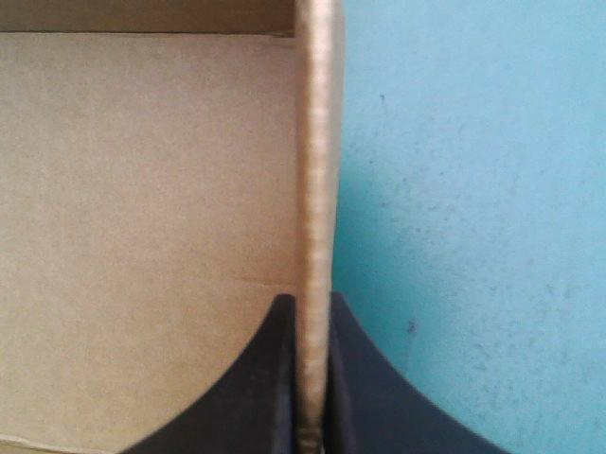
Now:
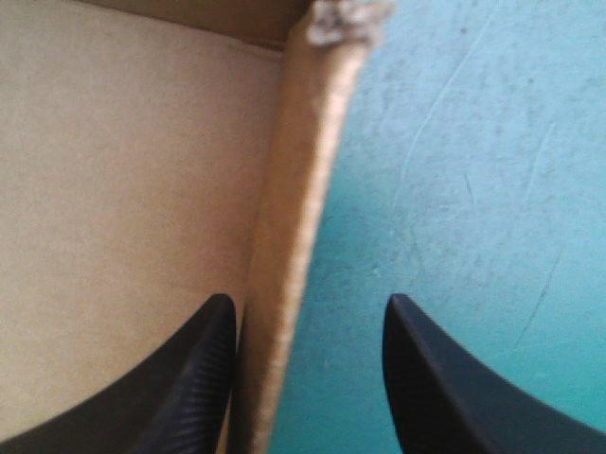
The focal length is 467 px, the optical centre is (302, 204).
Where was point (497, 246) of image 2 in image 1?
hidden
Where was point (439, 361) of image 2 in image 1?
on the gripper
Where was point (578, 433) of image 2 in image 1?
on the gripper
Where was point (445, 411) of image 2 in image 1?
on the gripper
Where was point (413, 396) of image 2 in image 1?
on the gripper
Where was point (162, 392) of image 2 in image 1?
on the gripper
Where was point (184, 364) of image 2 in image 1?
on the gripper
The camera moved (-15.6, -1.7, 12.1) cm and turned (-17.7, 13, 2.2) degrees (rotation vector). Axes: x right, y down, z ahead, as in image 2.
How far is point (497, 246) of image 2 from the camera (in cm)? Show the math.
Match in image 1: hidden, so can't triangulate
Depth ≈ 18.2 cm
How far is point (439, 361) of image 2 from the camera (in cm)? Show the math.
Match in image 1: it moves with the camera, so can't triangulate
Depth ≈ 8.6 cm
